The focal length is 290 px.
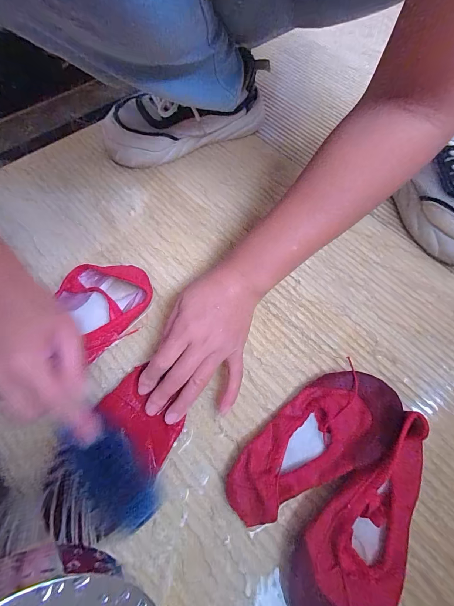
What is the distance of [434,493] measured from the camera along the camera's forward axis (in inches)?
10.11

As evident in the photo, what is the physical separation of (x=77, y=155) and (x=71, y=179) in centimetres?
5.1

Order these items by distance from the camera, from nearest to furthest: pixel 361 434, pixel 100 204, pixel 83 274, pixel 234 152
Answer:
pixel 361 434
pixel 83 274
pixel 100 204
pixel 234 152

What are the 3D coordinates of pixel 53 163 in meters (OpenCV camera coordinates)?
(-0.252, -0.202, 0.421)

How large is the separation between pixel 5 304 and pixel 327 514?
28.8 cm

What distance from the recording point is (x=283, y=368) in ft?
0.992

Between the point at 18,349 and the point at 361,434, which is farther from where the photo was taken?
the point at 361,434

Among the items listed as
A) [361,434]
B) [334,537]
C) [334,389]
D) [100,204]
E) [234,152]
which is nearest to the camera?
[334,537]

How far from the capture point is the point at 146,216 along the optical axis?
0.379 meters

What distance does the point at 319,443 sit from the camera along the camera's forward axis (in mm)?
260

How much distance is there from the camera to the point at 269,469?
24.6cm

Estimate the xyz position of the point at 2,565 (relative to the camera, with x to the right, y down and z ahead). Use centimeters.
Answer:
(-16.6, 19.4, 21.5)

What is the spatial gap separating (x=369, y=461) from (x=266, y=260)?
189 millimetres

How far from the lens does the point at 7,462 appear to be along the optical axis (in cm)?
25.6

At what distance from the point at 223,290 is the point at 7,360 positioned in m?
0.170

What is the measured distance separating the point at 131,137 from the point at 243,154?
162 millimetres

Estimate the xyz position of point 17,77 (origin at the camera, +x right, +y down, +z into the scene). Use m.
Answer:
(-0.321, -0.346, 0.446)

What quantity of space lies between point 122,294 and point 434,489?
354mm

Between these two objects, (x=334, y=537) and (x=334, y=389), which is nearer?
(x=334, y=537)

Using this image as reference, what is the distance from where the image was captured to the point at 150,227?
37.3 cm

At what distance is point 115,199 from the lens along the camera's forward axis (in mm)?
390

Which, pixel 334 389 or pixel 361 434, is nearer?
pixel 361 434

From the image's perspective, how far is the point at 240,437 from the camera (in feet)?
0.889
